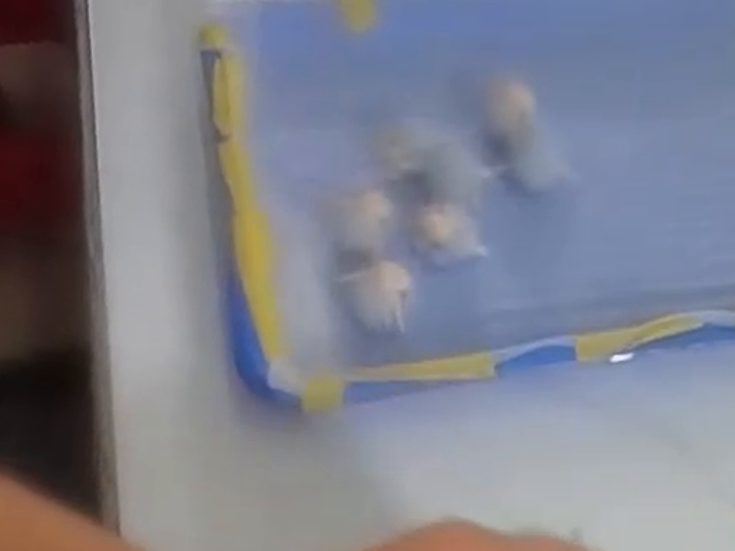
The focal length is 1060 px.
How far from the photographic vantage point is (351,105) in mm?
548

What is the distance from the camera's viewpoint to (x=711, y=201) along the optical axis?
500 mm

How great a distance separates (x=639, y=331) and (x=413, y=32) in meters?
0.235

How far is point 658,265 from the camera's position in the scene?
472 mm

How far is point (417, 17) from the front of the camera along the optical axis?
1.892ft

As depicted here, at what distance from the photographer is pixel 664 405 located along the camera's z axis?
0.425 m

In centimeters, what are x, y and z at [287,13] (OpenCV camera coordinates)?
(-4.2, -13.5, 56.5)

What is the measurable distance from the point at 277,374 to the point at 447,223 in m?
0.110

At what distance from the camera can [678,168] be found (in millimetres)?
515

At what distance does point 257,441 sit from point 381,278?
0.300 ft

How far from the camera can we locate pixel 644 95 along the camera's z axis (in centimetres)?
54.4

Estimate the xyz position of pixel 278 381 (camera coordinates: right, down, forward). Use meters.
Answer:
(-0.034, 0.041, 0.402)

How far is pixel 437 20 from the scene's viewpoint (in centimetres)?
57.5

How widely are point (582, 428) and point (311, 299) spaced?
126mm

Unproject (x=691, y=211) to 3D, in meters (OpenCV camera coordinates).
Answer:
(0.150, -0.029, 0.496)

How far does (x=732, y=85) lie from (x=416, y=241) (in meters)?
0.201

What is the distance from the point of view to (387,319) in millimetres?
441

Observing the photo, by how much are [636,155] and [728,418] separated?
151 mm
